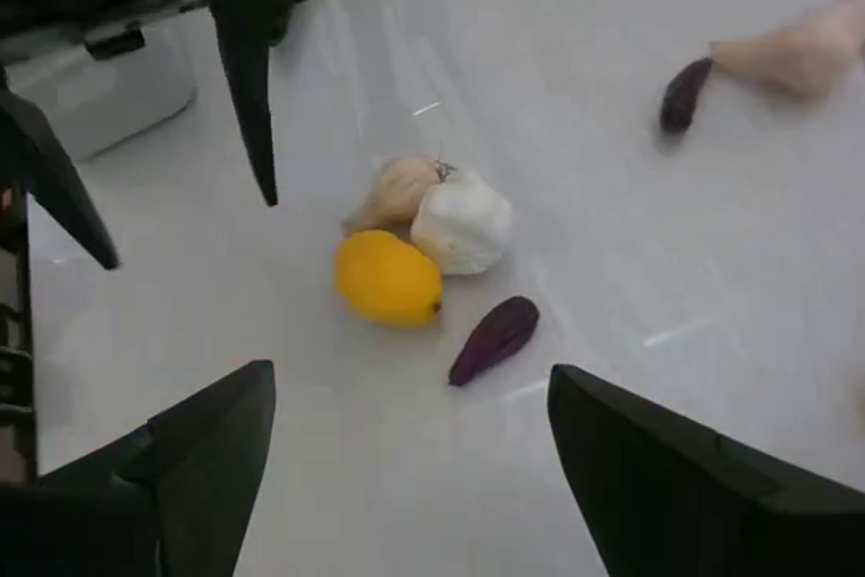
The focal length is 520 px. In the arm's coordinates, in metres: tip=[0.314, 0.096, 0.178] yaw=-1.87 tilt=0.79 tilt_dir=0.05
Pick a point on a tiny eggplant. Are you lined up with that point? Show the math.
Tiny eggplant: at (495, 338)
Going straight down, the gripper lands at: (503, 448)
Offset right in the picture ≈ 0.003 m
Offset up in the picture ≈ 0.053 m
Picture right, in the arm's axes = (cos(yaw), sin(yaw)) = (cos(-1.87), sin(-1.87)) = (-0.295, -0.956)
Picture up, in the arm's axes = (-sin(yaw), cos(yaw)) = (0.956, -0.295)
Move = offset right * picture right + offset up * picture up = 0.003 * (-0.295, -0.956) + 0.053 * (0.956, -0.295) = (0.050, -0.019) m
New position = tip + move = (0.314, 0.096) + (0.050, -0.019) = (0.364, 0.077) m
Distance to move = sqrt(0.050^2 + (-0.019)^2) = 0.053 m
Lined up (within 0.02 m)? 0.053 >= 0.02, so no
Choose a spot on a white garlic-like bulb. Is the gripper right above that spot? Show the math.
White garlic-like bulb: at (463, 223)
Going straight down, the gripper lands at: (503, 448)
Offset right in the picture ≈ -0.006 m
Offset up in the picture ≈ 0.110 m
Picture right, in the arm's axes = (cos(yaw), sin(yaw)) = (cos(-1.87), sin(-1.87)) = (-0.295, -0.956)
Picture up, in the arm's axes = (-sin(yaw), cos(yaw)) = (0.956, -0.295)
Move = offset right * picture right + offset up * picture up = -0.006 * (-0.295, -0.956) + 0.110 * (0.956, -0.295) = (0.107, -0.027) m
New position = tip + move = (0.314, 0.096) + (0.107, -0.027) = (0.421, 0.069) m
Distance to move = sqrt(0.107^2 + (-0.027)^2) = 0.110 m
Lined up (within 0.02 m)? 0.110 >= 0.02, so no
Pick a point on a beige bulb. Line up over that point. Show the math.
Beige bulb: at (398, 189)
Going straight down, the gripper lands at: (503, 448)
Offset right in the picture ≈ -0.043 m
Offset up in the picture ≈ 0.142 m
Picture right, in the arm's axes = (cos(yaw), sin(yaw)) = (cos(-1.87), sin(-1.87)) = (-0.295, -0.956)
Picture up, in the arm's axes = (-sin(yaw), cos(yaw)) = (0.956, -0.295)
Move = offset right * picture right + offset up * picture up = -0.043 * (-0.295, -0.956) + 0.142 * (0.956, -0.295) = (0.148, -0.001) m
New position = tip + move = (0.314, 0.096) + (0.148, -0.001) = (0.462, 0.095) m
Distance to move = sqrt(0.148^2 + (-0.001)^2) = 0.148 m
Already lined up (within 0.02 m)? 0.148 >= 0.02, so no
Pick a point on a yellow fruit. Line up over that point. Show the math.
Yellow fruit: at (390, 276)
Going straight down, the gripper lands at: (503, 448)
Offset right in the picture ≈ -0.045 m
Offset up in the picture ≈ 0.084 m
Picture right, in the arm's axes = (cos(yaw), sin(yaw)) = (cos(-1.87), sin(-1.87)) = (-0.295, -0.956)
Picture up, in the arm's axes = (-sin(yaw), cos(yaw)) = (0.956, -0.295)
Move = offset right * picture right + offset up * picture up = -0.045 * (-0.295, -0.956) + 0.084 * (0.956, -0.295) = (0.094, 0.018) m
New position = tip + move = (0.314, 0.096) + (0.094, 0.018) = (0.408, 0.114) m
Distance to move = sqrt(0.094^2 + 0.018^2) = 0.096 m
Already lined up (within 0.02 m)? 0.096 >= 0.02, so no
